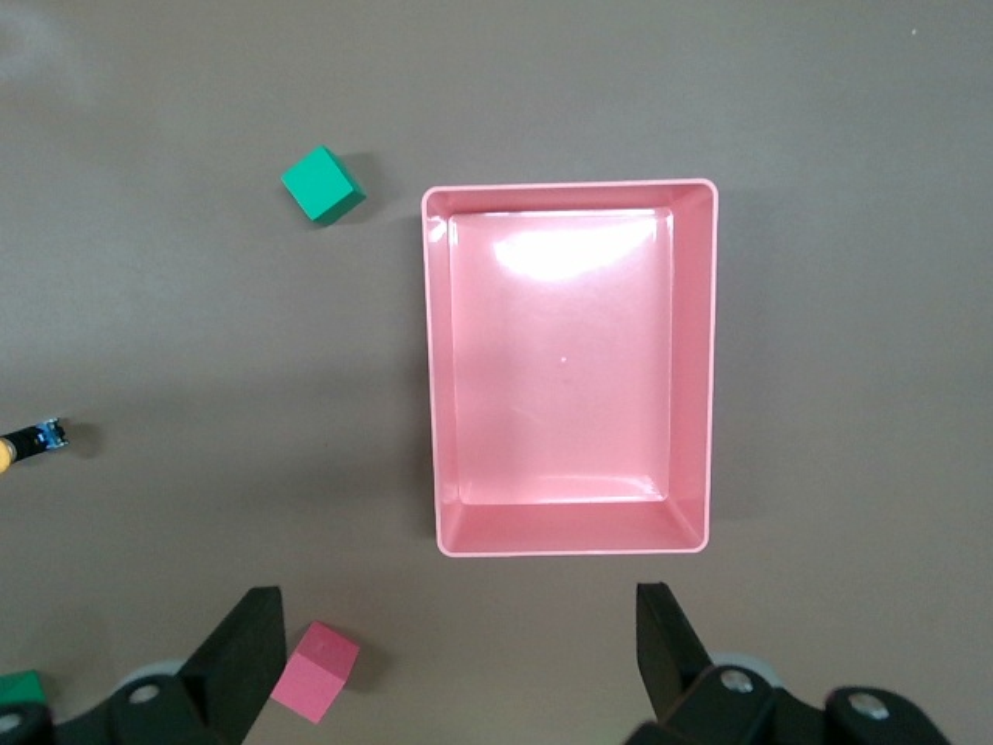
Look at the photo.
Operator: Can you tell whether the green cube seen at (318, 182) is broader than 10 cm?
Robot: No.
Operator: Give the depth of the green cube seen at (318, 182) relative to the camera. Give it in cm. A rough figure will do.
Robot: Roughly 54 cm.
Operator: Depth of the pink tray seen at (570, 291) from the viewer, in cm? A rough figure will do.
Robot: I'd say 60 cm.
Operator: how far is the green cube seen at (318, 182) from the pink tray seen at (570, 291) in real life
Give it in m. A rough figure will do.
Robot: It's about 0.26 m.
